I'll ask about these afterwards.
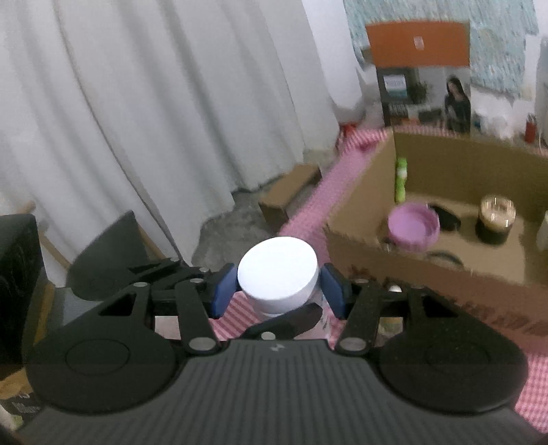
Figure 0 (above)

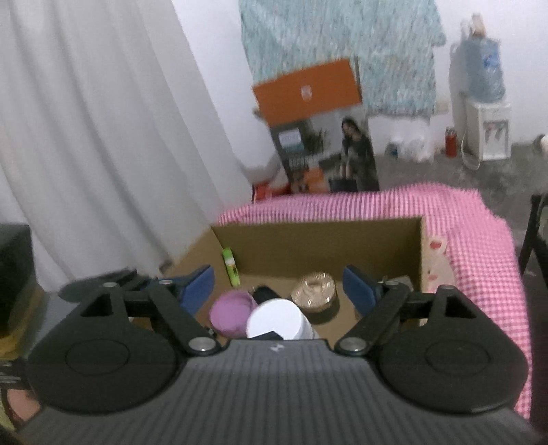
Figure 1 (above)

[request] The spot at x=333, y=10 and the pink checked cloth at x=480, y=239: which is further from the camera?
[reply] The spot at x=333, y=10
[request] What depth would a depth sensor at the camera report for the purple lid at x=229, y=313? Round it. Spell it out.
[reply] Thirty-eight centimetres
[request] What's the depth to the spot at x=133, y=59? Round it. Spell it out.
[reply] One hundred ten centimetres
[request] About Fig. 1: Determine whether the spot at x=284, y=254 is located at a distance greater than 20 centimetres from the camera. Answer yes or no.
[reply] Yes
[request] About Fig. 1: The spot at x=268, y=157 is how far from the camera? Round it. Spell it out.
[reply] One hundred eighty-five centimetres
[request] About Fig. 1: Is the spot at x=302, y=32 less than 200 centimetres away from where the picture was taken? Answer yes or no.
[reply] Yes
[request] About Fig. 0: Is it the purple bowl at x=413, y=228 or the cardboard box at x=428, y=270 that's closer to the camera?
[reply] The cardboard box
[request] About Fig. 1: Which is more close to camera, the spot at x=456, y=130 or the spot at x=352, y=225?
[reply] The spot at x=352, y=225
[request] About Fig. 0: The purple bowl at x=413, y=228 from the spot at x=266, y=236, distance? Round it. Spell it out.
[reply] Eighty-six centimetres
